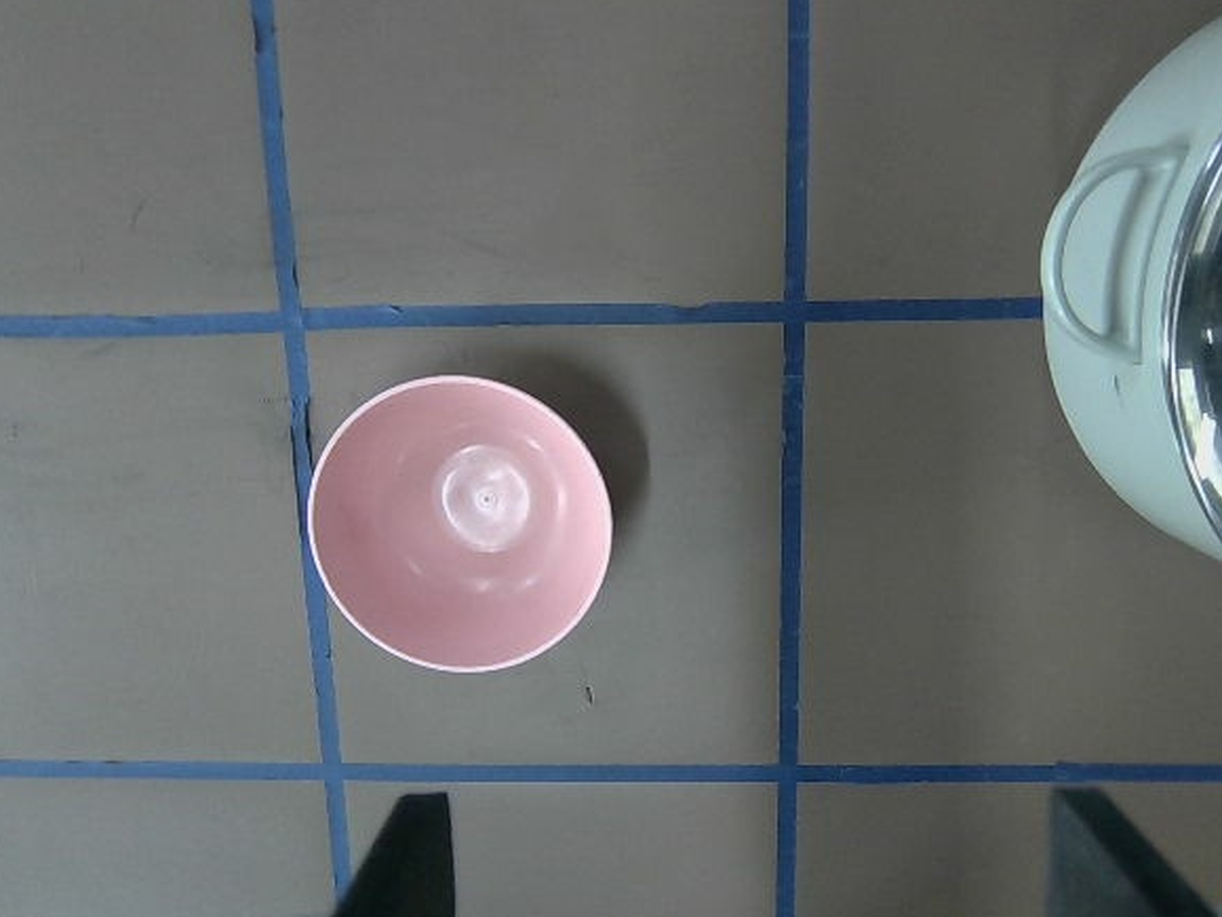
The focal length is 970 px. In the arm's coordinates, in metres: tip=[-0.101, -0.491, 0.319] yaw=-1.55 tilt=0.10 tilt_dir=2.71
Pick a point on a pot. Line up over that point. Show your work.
Pot: pixel (1117, 376)
Going straight down, the gripper lands at: (721, 453)
Error right in the image ≈ 0.154 m
Error up in the image ≈ 0.046 m
Image right, in the arm's axes = (cos(yaw), sin(yaw)) = (cos(-1.55), sin(-1.55)) = (0.021, -1.000)
Image up, in the arm's axes = (-sin(yaw), cos(yaw)) = (1.000, 0.021)
Move = error right · image right + error up · image up = 0.154 · (0.021, -1.000) + 0.046 · (1.000, 0.021) = (0.049, -0.153) m
New position = tip + move = (-0.101, -0.491) + (0.049, -0.153) = (-0.052, -0.644) m
Length of the move = √(0.049² + (-0.153)²) = 0.161 m
Lined up before moving (within 0.02 m)? 0.161 ≥ 0.02, so no
